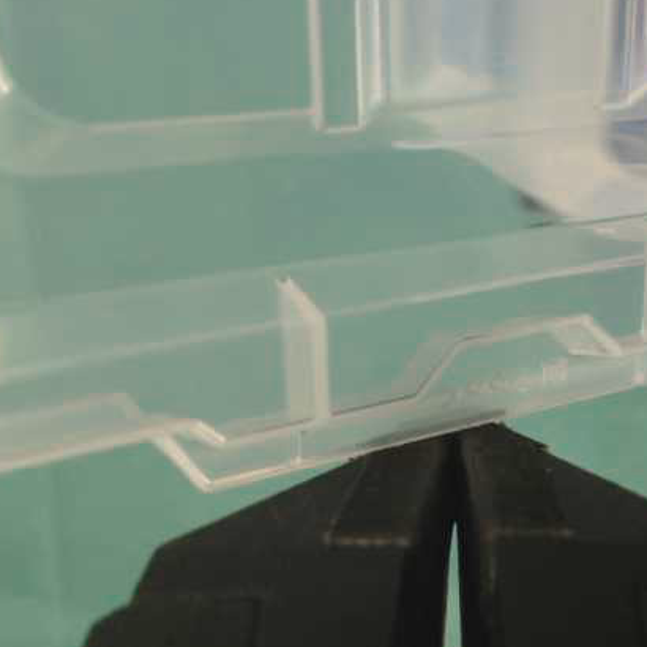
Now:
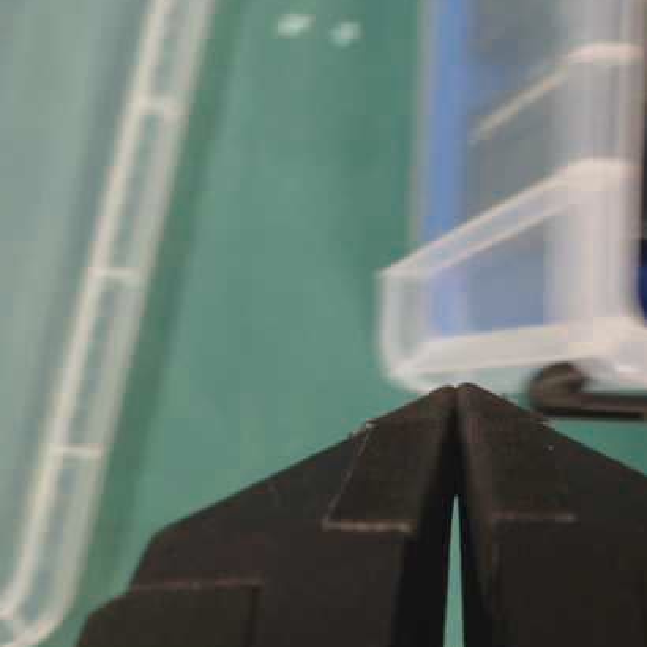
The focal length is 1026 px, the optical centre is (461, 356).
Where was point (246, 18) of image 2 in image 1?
out of view
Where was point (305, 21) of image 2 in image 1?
out of view
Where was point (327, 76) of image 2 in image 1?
out of view
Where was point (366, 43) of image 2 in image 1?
out of view
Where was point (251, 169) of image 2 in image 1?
out of view
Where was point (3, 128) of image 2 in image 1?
out of view
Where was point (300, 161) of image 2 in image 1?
out of view
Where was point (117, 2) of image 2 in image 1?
out of view
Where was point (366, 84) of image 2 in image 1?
out of view
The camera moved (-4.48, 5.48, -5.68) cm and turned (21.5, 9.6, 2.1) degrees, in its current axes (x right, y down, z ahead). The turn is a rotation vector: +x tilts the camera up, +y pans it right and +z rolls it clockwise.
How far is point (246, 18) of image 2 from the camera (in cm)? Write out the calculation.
Match in image 1: out of view, so can't triangulate
Depth ≈ 38.8 cm
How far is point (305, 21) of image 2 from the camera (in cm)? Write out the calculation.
Match in image 1: out of view, so can't triangulate
Depth ≈ 39.7 cm
